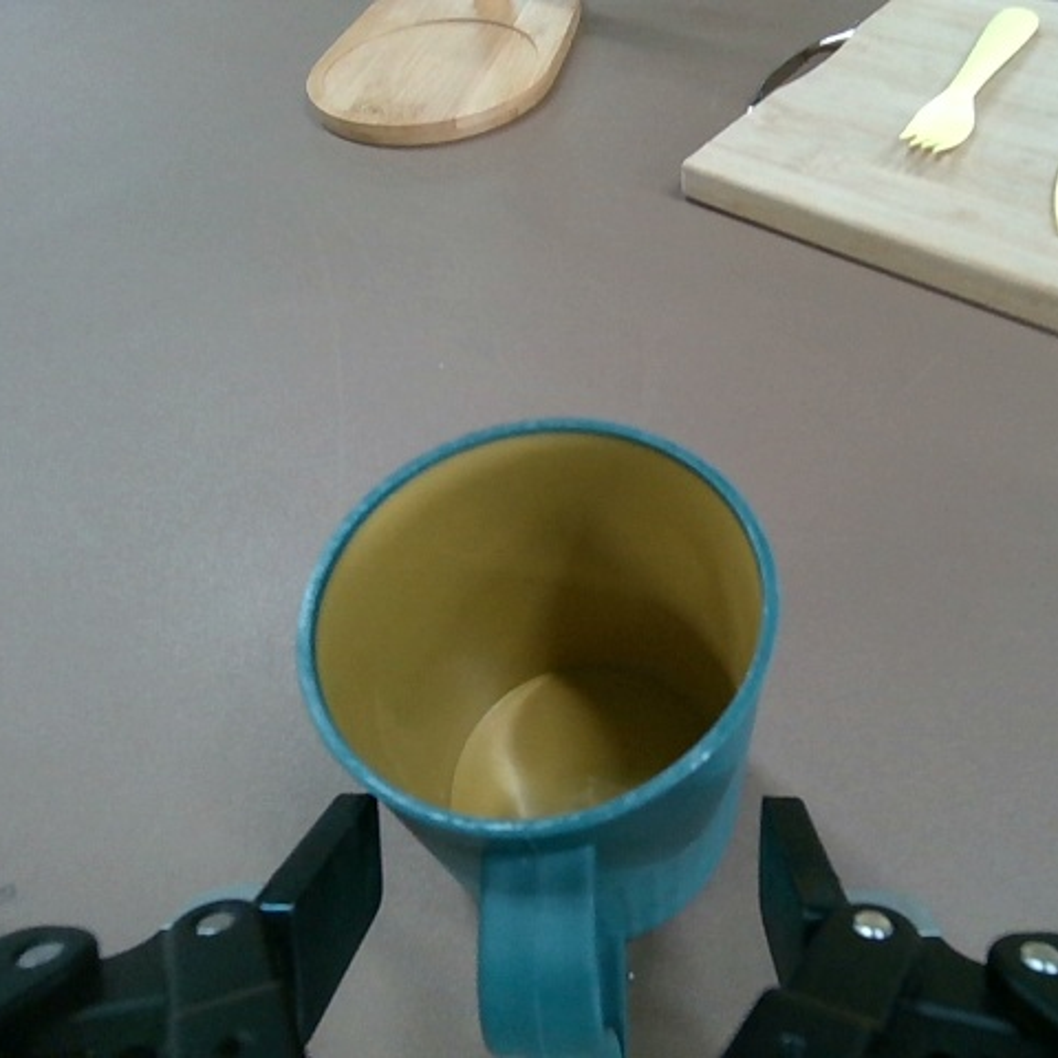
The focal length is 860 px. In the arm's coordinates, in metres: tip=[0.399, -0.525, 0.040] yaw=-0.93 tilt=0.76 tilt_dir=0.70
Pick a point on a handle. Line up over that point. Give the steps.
Handle: at (552, 970)
Going straight down, the gripper lands at: (593, 929)
Offset right in the picture ~ 0.002 m
Offset up in the picture ~ -0.026 m
Picture right, in the arm's axes = (cos(yaw), sin(yaw)) = (cos(-0.93), sin(-0.93)) = (0.598, -0.802)
Picture up, in the arm's axes = (-sin(yaw), cos(yaw)) = (0.802, 0.598)
Move = offset right * picture right + offset up * picture up = 0.002 * (0.598, -0.802) + (-0.026) * (0.802, 0.598) = (-0.020, -0.017) m
Target = tip + move = (0.399, -0.525) + (-0.020, -0.017) = (0.379, -0.542) m
Distance to move = sqrt((-0.020)**2 + (-0.017)**2) = 0.026 m
Lined up to begin with (within 0.02 m)? 0.026 >= 0.02, so no
